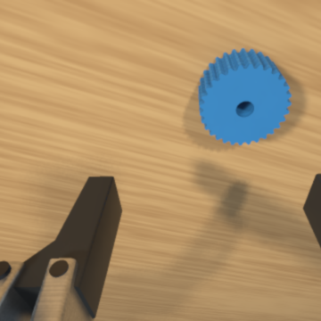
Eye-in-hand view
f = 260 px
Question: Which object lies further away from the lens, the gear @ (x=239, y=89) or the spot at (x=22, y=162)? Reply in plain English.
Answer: The spot at (x=22, y=162) is the farther one.

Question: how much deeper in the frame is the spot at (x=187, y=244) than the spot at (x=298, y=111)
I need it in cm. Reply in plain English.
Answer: Close to 8.9 centimetres.

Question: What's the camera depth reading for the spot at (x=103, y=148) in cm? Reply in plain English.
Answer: It's 16.0 centimetres away.

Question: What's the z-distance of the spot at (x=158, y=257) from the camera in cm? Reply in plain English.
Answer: The spot at (x=158, y=257) sits about 23.7 centimetres away.

